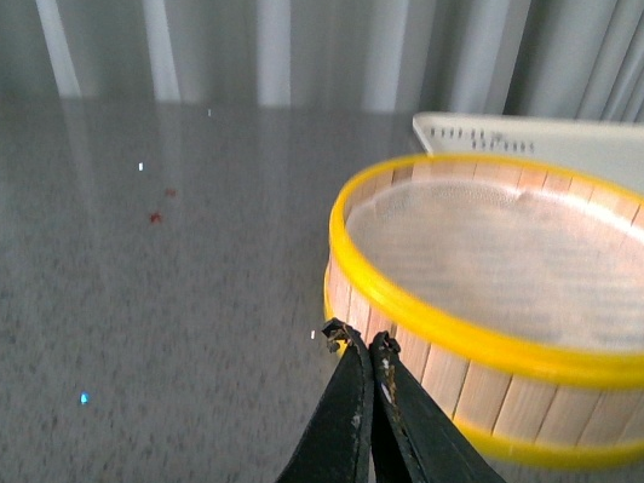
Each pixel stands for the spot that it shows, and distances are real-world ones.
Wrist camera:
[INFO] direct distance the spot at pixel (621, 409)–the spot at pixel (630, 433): 2.1 centimetres
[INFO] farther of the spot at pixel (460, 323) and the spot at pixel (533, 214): the spot at pixel (533, 214)
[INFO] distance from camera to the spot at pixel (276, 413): 23.8 centimetres
